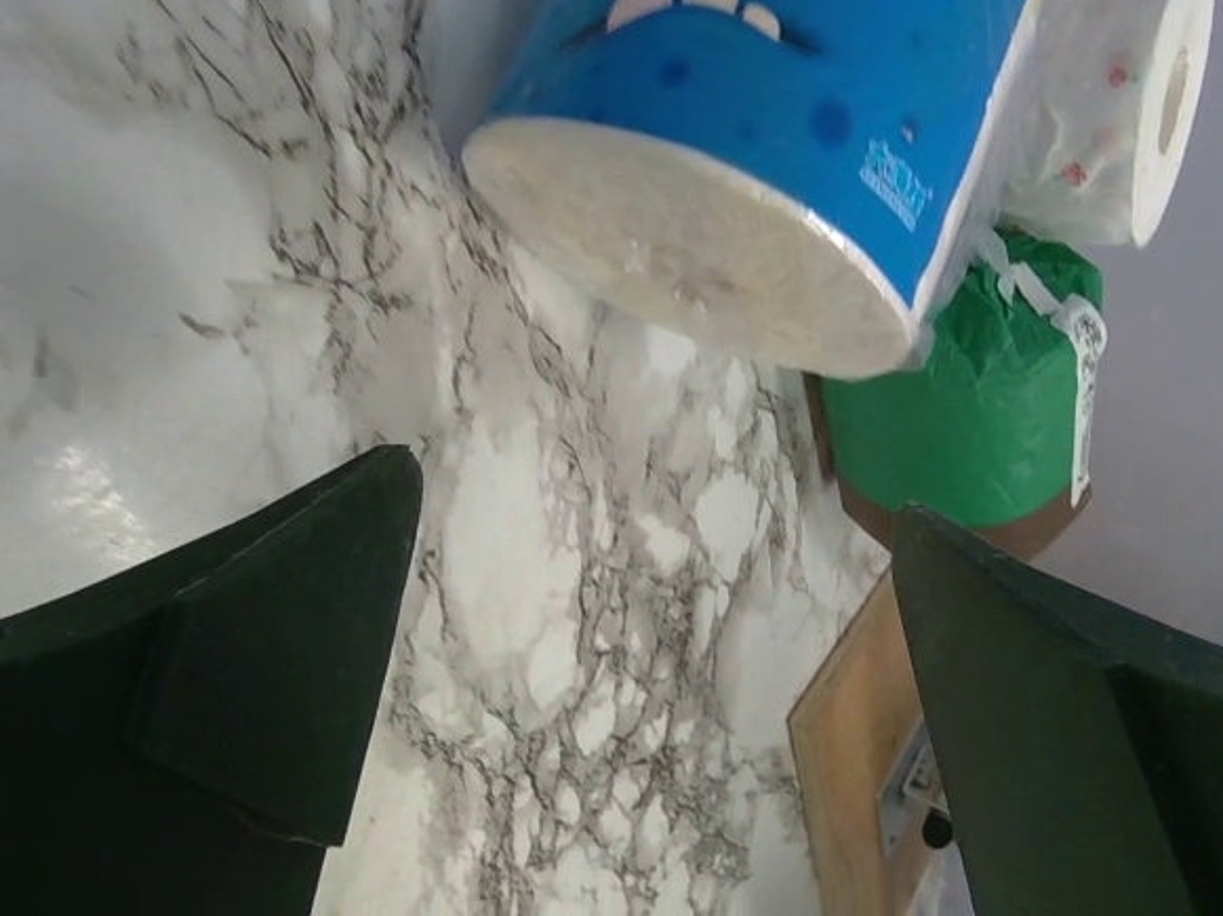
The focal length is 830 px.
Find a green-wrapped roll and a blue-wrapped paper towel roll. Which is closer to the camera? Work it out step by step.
Green-wrapped roll: pixel (975, 436), depth ≈ 31.1 cm
Blue-wrapped paper towel roll: pixel (750, 104), depth ≈ 14.7 cm
Compare the depths: 14.7 < 31.1
Answer: blue-wrapped paper towel roll
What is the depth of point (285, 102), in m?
0.169
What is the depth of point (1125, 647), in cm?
8.0
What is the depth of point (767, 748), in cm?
44.5
